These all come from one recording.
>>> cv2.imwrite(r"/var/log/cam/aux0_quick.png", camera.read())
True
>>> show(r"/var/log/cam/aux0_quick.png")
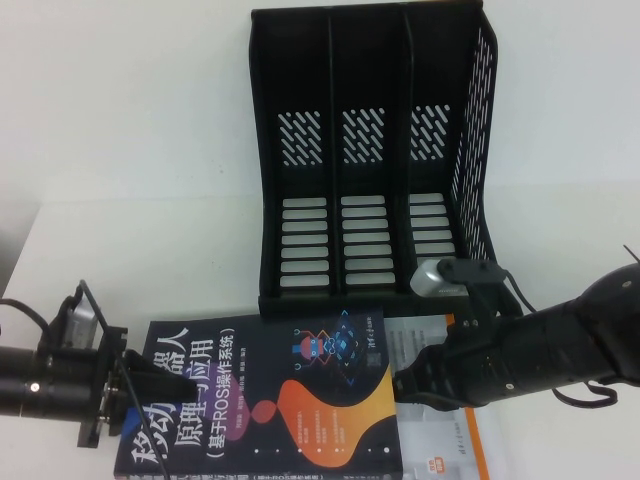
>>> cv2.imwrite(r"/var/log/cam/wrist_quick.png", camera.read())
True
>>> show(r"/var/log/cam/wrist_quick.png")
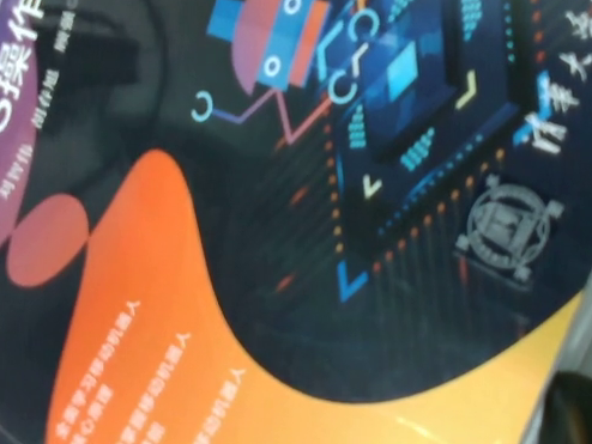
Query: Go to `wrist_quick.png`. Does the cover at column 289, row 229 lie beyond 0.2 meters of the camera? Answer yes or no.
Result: no
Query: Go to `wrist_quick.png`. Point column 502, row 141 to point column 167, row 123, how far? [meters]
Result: 0.082 meters
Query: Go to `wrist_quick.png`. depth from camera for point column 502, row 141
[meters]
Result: 0.137 meters
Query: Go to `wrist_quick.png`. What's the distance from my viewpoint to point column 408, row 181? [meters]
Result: 0.145 meters
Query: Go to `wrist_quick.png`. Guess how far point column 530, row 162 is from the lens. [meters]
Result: 0.134 meters
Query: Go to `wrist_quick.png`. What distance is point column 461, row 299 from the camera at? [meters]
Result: 0.136 meters
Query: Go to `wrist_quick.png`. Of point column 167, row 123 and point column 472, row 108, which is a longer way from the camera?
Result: point column 167, row 123
